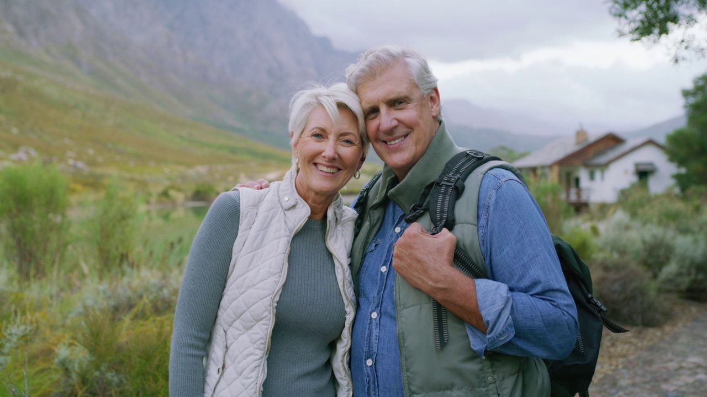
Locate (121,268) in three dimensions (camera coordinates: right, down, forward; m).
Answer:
(-3.28, 0.99, 6.57)

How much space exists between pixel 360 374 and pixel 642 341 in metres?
6.06

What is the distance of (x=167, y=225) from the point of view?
34.6 feet

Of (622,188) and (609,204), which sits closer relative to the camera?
(609,204)

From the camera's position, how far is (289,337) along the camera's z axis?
6.89 feet

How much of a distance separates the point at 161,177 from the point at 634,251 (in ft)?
190

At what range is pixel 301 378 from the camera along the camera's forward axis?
2.07 metres

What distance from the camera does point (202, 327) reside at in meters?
1.95

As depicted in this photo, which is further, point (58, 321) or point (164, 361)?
point (58, 321)

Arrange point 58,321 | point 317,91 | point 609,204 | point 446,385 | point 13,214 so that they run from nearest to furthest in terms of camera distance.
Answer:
point 446,385, point 317,91, point 58,321, point 13,214, point 609,204

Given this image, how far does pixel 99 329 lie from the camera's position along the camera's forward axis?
3.29 m

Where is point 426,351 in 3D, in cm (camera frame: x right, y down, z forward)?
(28, 60, 182)

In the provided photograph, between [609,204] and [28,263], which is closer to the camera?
[28,263]

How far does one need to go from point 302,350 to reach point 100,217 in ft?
20.7

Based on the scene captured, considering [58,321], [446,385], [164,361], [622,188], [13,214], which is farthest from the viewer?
[622,188]

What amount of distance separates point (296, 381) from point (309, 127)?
1165mm

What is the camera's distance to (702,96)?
2894 centimetres

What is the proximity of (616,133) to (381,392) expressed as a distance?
4408cm

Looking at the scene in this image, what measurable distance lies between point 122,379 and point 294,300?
1.93 m

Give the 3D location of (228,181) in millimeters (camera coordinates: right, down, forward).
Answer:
(-15182, -2044, 56312)

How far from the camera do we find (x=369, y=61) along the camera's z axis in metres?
2.21

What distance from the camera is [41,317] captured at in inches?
163

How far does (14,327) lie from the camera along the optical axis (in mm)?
3166
